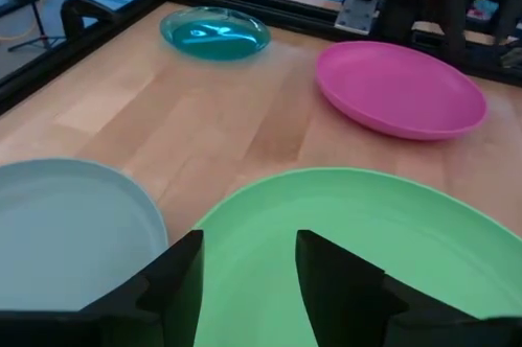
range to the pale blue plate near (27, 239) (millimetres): 246
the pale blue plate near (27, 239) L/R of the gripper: left
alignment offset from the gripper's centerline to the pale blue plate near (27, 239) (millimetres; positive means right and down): -149, 67
